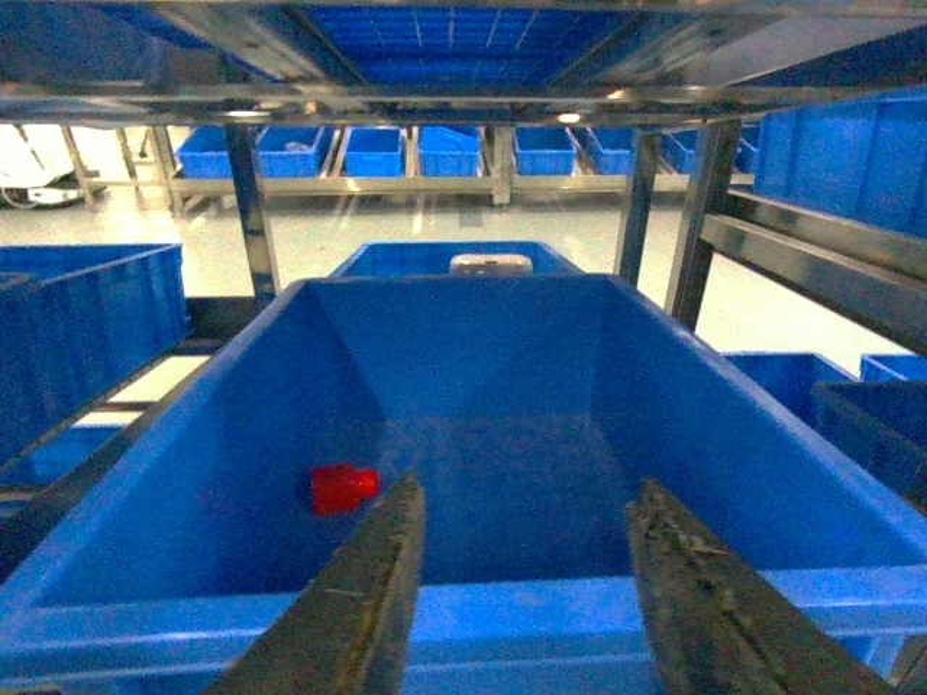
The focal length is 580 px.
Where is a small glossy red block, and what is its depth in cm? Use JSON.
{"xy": [344, 490], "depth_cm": 51.4}
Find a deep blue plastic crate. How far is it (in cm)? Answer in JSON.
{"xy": [478, 616], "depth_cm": 18.5}
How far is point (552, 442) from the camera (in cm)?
63.8
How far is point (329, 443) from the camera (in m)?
0.62
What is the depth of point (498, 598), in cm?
19.1
